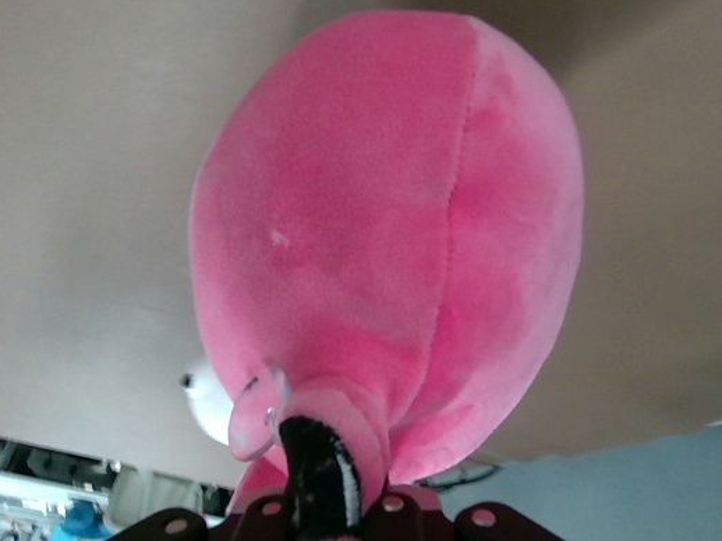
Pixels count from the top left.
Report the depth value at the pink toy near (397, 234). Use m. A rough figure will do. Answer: 0.14
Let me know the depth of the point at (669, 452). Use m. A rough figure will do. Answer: 0.84
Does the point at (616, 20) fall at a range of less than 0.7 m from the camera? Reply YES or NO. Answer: YES.
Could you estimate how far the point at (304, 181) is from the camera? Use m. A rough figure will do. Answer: 0.15
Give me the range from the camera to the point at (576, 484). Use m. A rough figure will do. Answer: 0.95
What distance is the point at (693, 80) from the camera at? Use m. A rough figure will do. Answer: 0.32
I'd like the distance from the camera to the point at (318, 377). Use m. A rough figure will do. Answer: 0.14
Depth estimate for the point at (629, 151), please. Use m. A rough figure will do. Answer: 0.37
